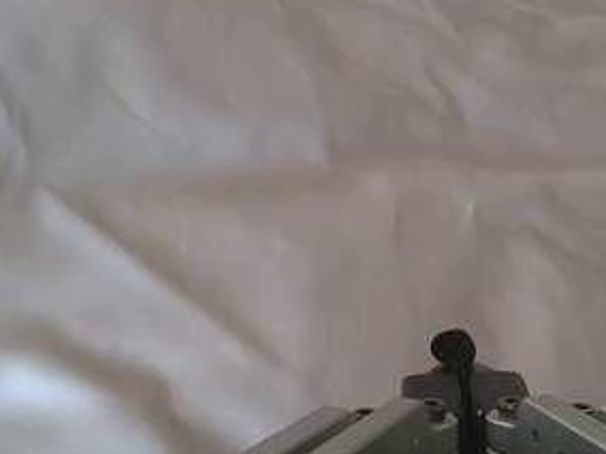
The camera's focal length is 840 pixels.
Prompt: Let me check the distance from the point at (476, 214) to the point at (506, 252). Report lengths in centimeters. Round it.
Response: 2 cm.

Prompt: I want the one farther from the camera, the point at (476, 214) or the point at (144, 165).
Response: The point at (476, 214).

Prompt: How far from the camera would you say the point at (506, 252) is? Report lengths in centimeters. Round it.
Response: 38 cm.

Prompt: Tell me the distance from the viewpoint to the point at (323, 224). Report lengths in centimeters. Round it.
Response: 32 cm.

Prompt: At what distance from the camera does the point at (82, 339) appear? Report lengths in centimeters. Round it.
Response: 24 cm.

